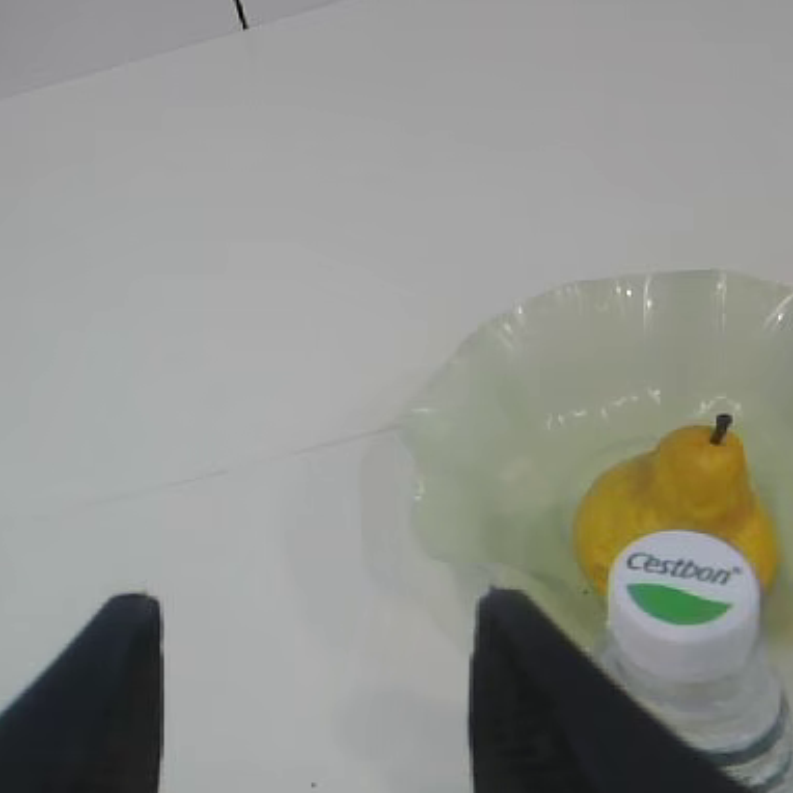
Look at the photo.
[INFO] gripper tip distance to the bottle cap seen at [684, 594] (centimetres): 14
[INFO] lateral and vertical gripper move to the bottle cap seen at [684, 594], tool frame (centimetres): right 8 and down 5
